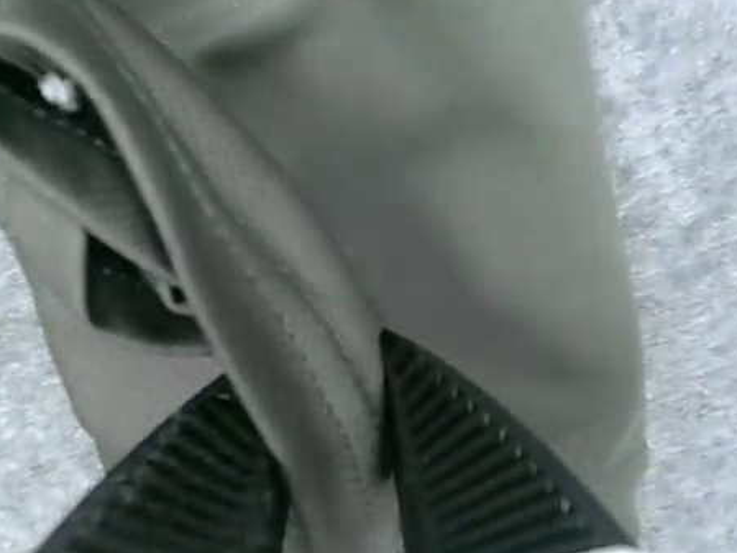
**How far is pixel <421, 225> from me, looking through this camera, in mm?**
153 millimeters

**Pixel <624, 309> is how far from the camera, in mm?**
170 millimeters

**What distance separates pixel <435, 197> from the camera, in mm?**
151 millimeters

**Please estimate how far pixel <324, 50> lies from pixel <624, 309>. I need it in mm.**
90 millimeters

